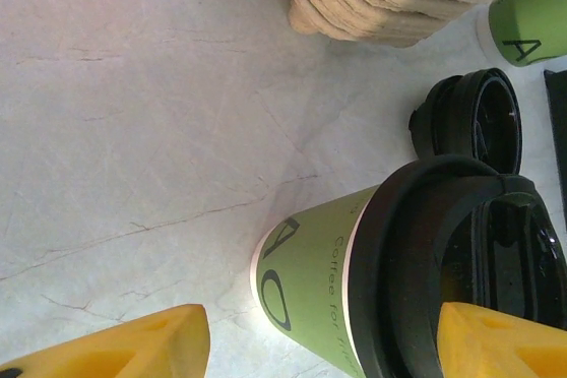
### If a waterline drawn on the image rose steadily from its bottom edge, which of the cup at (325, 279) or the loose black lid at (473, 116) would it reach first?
The cup

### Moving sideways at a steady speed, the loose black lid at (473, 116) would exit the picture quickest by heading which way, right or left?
Right

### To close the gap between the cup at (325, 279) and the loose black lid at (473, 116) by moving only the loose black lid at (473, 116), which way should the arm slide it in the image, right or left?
Left

